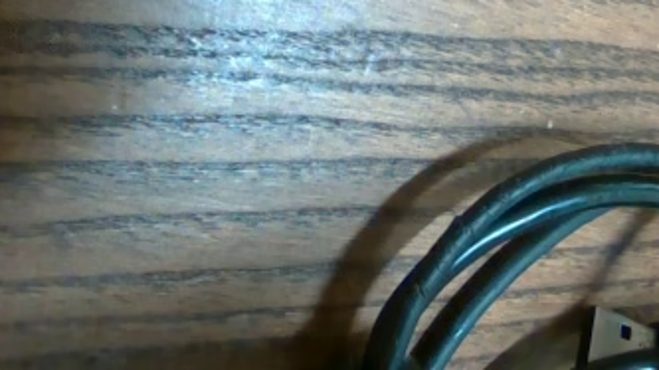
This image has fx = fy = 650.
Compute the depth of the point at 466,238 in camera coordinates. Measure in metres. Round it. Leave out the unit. 0.09
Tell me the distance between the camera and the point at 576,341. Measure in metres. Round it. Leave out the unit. 0.12
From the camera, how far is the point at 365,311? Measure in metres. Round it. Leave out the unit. 0.10
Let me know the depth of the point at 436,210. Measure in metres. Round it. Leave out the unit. 0.10
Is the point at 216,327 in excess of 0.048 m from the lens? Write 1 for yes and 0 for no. 1
